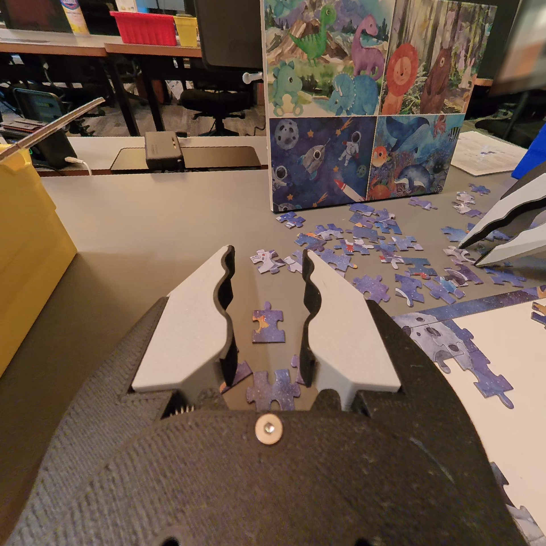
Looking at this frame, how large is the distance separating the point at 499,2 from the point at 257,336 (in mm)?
547

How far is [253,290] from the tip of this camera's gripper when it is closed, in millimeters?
84

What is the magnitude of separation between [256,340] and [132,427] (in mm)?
139

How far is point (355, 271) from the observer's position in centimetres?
25.4

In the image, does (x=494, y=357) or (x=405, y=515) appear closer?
(x=405, y=515)

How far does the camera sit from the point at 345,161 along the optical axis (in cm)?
31.5

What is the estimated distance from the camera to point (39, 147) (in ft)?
1.111

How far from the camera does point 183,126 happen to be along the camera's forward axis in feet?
8.709

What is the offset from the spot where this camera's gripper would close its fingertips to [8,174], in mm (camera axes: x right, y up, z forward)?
(-187, 55, 10)

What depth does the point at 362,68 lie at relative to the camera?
271 mm

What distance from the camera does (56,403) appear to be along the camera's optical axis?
153 mm

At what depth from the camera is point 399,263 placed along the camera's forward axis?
0.874ft

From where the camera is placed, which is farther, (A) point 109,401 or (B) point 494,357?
(B) point 494,357

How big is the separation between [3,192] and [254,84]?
2.229m

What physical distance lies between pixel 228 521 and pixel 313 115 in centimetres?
33.9

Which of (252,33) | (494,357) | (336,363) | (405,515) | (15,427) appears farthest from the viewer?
(252,33)

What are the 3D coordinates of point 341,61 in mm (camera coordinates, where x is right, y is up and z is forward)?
(78, 242, 262)

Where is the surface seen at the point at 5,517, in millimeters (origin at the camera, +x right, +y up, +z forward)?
(-138, -126, 118)

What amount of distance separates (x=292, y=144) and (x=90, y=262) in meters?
0.265

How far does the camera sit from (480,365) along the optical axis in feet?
0.611

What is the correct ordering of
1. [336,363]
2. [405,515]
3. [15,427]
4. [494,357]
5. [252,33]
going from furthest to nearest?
[252,33] → [494,357] → [15,427] → [336,363] → [405,515]

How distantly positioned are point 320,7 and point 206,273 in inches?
12.28

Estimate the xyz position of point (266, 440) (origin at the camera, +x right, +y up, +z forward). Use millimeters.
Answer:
(-2, -37, 51)

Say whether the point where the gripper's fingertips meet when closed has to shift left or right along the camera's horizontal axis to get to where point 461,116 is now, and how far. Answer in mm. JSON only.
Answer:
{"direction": "right", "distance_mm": 277}

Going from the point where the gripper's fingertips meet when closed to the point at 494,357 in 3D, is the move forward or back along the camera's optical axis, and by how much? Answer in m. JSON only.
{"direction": "forward", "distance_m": 0.039}

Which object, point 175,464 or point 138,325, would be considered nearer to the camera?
point 175,464

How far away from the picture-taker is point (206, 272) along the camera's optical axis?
0.355 ft
